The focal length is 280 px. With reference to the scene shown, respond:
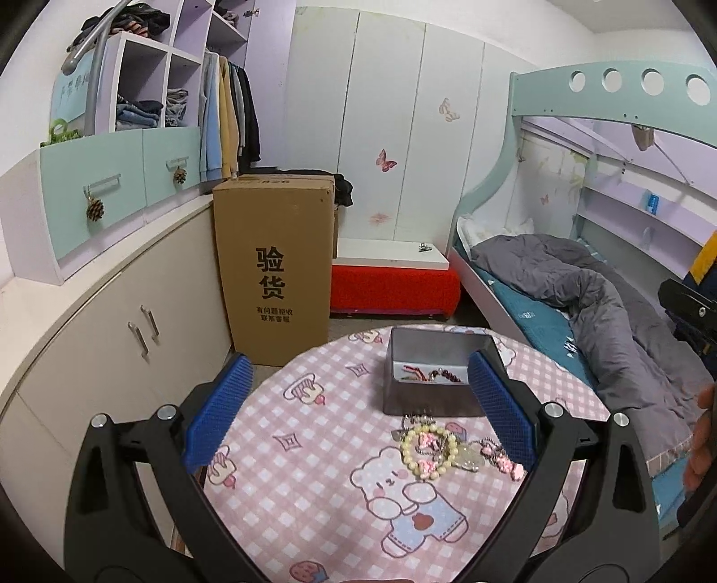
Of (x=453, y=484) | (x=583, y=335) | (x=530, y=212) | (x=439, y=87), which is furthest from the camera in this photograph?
(x=530, y=212)

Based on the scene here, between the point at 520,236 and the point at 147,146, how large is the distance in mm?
1871

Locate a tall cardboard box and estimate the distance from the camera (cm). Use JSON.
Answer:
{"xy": [276, 269], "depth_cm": 100.9}

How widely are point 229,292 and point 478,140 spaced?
5.318ft

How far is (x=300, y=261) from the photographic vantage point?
1004mm

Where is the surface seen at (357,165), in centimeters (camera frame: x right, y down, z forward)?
(-1.6, -64.7, 151.8)

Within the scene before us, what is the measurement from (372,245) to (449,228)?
540mm

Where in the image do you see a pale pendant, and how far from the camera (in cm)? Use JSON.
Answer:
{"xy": [468, 458], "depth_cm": 24.7}

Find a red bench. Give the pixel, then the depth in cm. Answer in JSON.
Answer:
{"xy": [395, 287], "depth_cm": 149.9}

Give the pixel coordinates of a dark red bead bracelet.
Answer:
[446, 376]

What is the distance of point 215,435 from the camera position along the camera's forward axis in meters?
0.071

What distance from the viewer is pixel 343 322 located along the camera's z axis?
5.171ft

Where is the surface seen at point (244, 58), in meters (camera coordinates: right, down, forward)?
(-0.631, -1.187, 1.055)

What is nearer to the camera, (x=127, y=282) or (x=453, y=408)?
(x=453, y=408)

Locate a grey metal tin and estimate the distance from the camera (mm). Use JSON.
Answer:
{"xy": [430, 395], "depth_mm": 283}

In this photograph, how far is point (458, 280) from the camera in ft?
4.985

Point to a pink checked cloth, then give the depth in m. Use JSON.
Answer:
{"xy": [314, 471], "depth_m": 0.230}

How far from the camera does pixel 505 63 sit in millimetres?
1199

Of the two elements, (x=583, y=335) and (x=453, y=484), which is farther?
(x=583, y=335)

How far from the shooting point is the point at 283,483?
0.211m

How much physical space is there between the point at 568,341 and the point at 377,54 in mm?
1735

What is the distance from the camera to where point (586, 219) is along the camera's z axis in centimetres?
167.1

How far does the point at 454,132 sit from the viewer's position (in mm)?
1447
